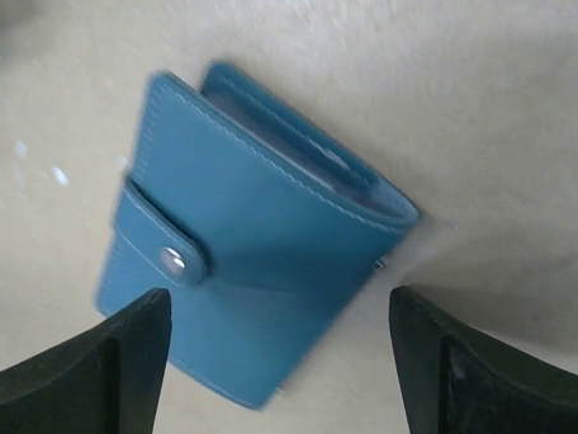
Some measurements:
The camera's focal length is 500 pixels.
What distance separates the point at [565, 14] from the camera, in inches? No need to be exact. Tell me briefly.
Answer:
The point at [565, 14] is at a depth of 4 inches.
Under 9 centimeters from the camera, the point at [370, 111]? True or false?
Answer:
false
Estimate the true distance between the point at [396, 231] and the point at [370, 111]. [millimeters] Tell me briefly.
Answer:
The distance of the point at [396, 231] from the point at [370, 111] is about 32 millimeters.
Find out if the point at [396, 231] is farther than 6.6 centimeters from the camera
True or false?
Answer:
true
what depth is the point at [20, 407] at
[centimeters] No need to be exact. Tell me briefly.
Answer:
The point at [20, 407] lies at roughly 6 centimeters from the camera.
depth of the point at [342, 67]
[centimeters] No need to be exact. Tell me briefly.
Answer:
Along the camera's viewing axis, the point at [342, 67] is 13 centimeters out.
